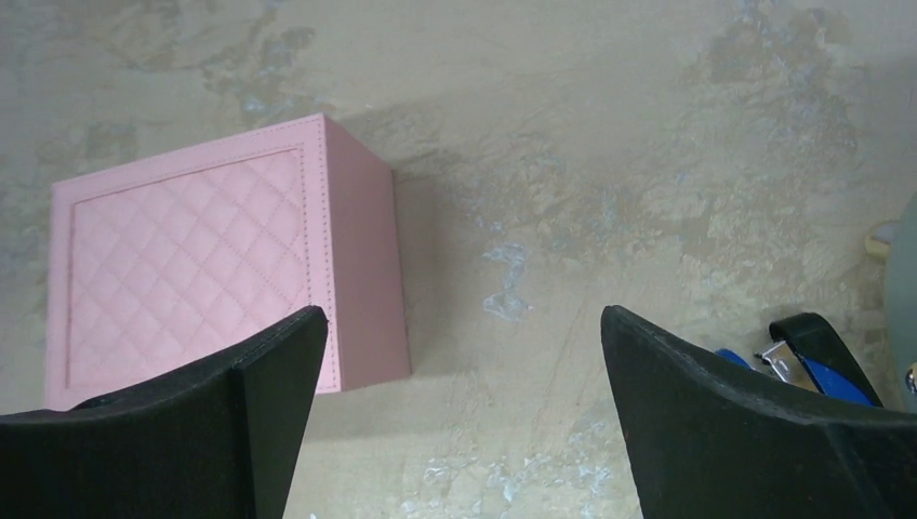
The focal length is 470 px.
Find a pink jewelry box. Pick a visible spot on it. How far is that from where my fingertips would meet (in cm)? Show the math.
Where the fingertips would meet: at (462, 315), depth ≈ 15.0 cm
Pink jewelry box: at (230, 231), depth ≈ 29.5 cm
Forward = object depth − fingertip depth = 29.5 − 15.0 = 14.5 cm
Right of the fingertips ≈ -14.8 cm
Down from the fingertips ≈ -3.8 cm
Total distance = √(forward² + right² + down²) = √(14.5² + (-14.8)² + (-3.8)²) = 21.1 cm
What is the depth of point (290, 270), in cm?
28.0
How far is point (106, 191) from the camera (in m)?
0.33
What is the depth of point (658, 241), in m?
0.33
